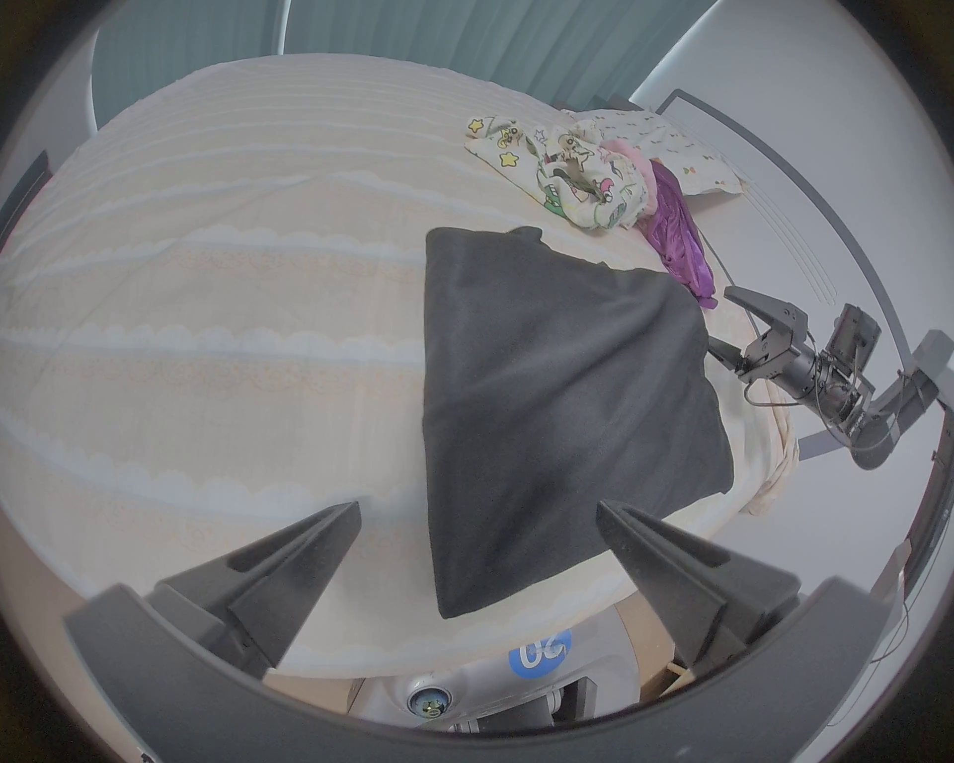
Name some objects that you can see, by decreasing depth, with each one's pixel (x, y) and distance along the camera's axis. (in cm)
1. purple cloth: [672, 232], 33.3 cm
2. white cartoon print cloth: [567, 171], 25.3 cm
3. black folded cloth: [557, 385], 13.3 cm

